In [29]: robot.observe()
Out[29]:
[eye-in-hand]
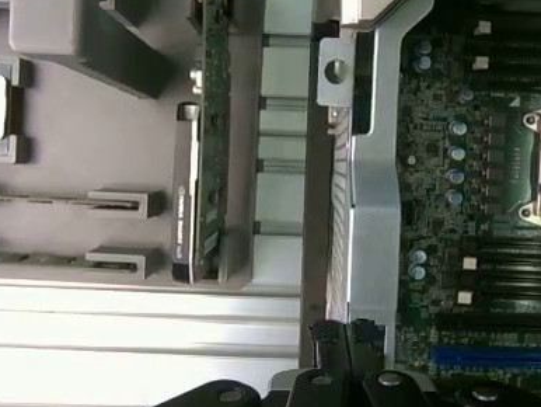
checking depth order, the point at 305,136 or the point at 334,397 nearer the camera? the point at 334,397
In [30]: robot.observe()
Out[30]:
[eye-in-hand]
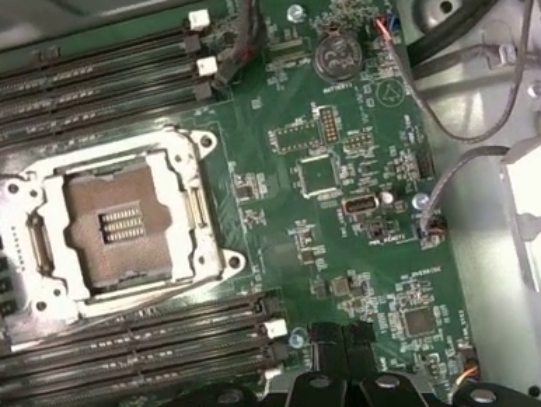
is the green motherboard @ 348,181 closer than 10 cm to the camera no
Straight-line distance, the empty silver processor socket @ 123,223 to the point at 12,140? roughly 6.4 cm
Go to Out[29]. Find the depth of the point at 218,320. roughly 36.0 cm
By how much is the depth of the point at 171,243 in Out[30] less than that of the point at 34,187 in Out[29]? 10.0 cm
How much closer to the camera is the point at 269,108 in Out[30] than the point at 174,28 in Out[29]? 9.0 cm
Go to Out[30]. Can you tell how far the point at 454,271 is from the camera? roughly 24.3 cm
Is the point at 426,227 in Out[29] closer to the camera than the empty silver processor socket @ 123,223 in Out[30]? no
